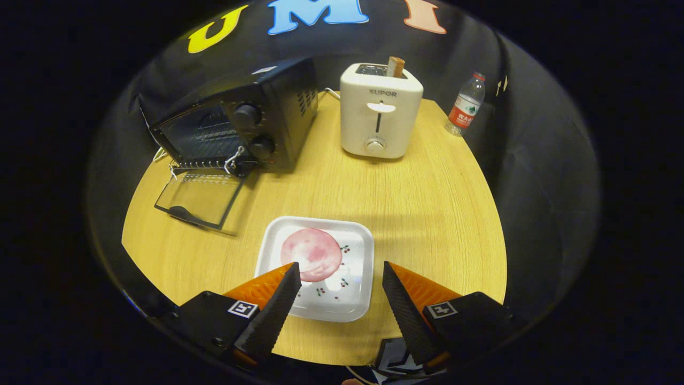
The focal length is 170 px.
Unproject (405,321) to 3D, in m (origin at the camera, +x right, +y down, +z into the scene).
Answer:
(0.034, 0.082, 0.073)

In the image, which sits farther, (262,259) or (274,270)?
(262,259)

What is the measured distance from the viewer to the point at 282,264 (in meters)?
0.22

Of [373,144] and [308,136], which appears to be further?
[308,136]

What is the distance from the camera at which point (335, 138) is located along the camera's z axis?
37.3 centimetres

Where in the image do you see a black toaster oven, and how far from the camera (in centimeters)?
[251, 121], 17.8 centimeters

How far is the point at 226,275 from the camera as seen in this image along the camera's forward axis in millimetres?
203

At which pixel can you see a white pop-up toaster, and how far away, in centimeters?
(380, 113), 22.1 centimeters

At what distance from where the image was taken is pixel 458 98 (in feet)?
0.94

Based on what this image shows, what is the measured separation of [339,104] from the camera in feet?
1.56

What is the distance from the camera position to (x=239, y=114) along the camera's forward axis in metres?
0.16

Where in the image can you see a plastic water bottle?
(466, 105)

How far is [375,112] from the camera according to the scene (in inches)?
8.68

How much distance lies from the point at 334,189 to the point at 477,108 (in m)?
0.40

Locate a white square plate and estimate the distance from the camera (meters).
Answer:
[352, 235], 0.238 meters

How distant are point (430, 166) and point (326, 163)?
0.21 m

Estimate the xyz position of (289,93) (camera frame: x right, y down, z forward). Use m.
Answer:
(-0.085, -0.181, 0.207)

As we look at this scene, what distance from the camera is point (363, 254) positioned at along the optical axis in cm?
22.2

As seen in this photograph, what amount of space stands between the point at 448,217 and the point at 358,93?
0.838 feet

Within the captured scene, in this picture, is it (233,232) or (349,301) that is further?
(233,232)

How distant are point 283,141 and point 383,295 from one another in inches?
11.13
